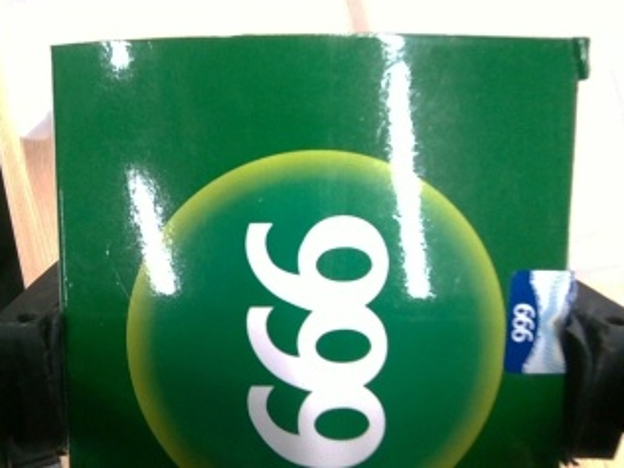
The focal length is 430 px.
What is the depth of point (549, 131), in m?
0.06
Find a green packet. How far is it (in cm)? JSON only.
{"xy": [314, 180], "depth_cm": 6.3}
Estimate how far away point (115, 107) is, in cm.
6.3
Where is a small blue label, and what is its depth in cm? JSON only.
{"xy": [542, 301], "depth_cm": 6.6}
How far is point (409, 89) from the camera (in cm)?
6.1
